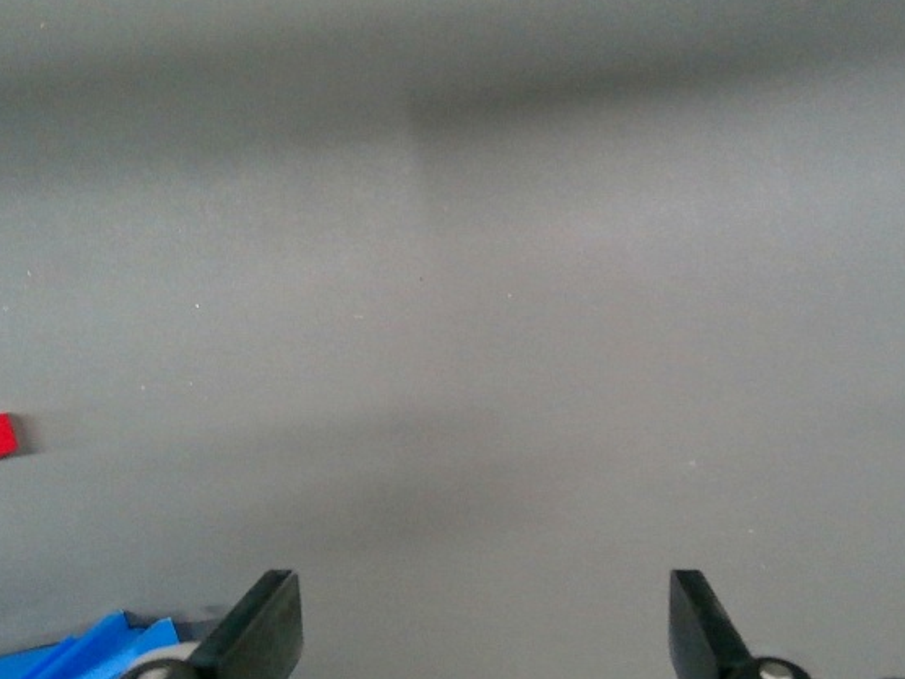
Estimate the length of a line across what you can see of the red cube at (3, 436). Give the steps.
Physical size ≈ 4.0 cm
Edges: (3, 414), (3, 458)
Size in the image = 458 − 414 = 44 px
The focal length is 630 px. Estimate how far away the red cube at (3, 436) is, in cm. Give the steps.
Distance = focal length × physical size ÷ size in the image = 630 × 4.0 ÷ 44 = 57.3 cm
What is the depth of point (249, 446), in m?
0.569
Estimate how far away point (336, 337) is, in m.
0.548
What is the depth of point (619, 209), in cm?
52.3
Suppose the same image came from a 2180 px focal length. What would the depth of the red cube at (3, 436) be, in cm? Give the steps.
Distance = focal length × physical size ÷ size in the image = 2180 × 4.0 ÷ 44 = 198.2 cm
